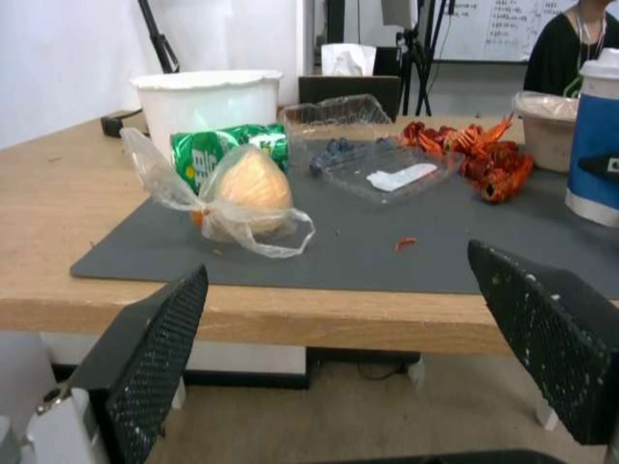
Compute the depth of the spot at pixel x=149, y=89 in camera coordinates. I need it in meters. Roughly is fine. 0.42m
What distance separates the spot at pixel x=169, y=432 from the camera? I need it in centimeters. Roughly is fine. 105cm
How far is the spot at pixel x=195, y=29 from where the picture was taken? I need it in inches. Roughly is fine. 31in
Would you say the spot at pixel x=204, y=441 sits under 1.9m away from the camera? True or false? true
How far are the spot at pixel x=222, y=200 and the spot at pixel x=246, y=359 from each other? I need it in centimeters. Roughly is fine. 96cm
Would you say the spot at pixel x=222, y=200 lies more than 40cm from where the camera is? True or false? false
